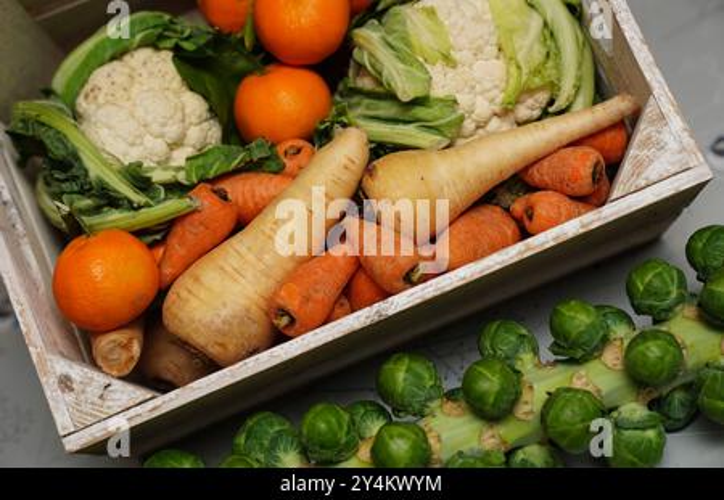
Input: I want to know how far the orange carrot at x=197, y=232 is from the camera. (in meters) Round it. Use a full sentence.
Output: The photo places the orange carrot at x=197, y=232 at a depth of 1.07 meters.
Input: I want to know how far the orange at x=105, y=280 is from the camera. (in meters) Round it. Use a full sentence.
Output: The photo places the orange at x=105, y=280 at a depth of 1.02 meters.
Input: I want to know how far the cream colored parsnip at x=256, y=264 is from the camera. (in meters) Round it. Use a full sentence.
Output: The photo places the cream colored parsnip at x=256, y=264 at a depth of 1.06 meters.
Input: I want to know how far the white cauliflower floret at x=145, y=111 is from the camera. (in meters) Round it. Use a full sentence.
Output: The photo places the white cauliflower floret at x=145, y=111 at a depth of 1.11 meters.
Input: I want to know how far the surface at x=73, y=74 is from the camera. (in meters) Round it. Use a full sentence.
Output: The photo places the surface at x=73, y=74 at a depth of 1.14 meters.
